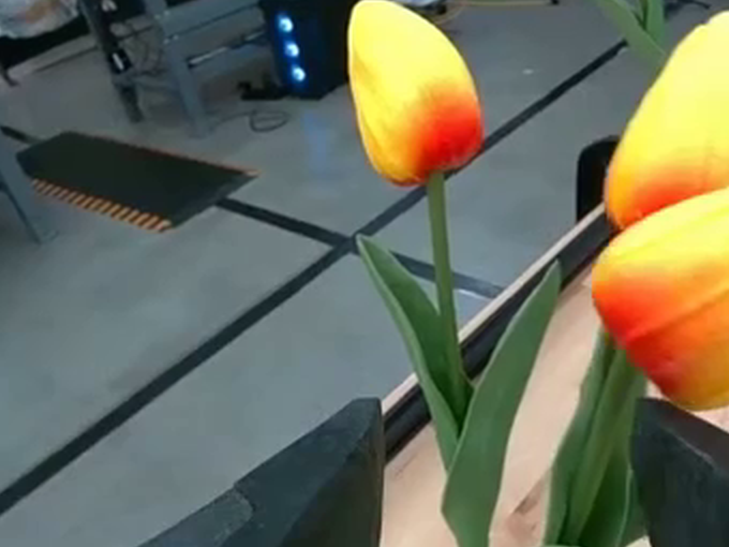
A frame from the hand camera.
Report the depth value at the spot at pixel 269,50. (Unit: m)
3.743 m
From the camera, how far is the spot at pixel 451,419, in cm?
19.0 cm
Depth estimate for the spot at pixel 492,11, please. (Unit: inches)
171.0 in
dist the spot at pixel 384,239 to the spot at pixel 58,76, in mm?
3304 mm
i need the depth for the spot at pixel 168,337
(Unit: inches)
85.0 in
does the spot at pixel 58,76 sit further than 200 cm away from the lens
yes
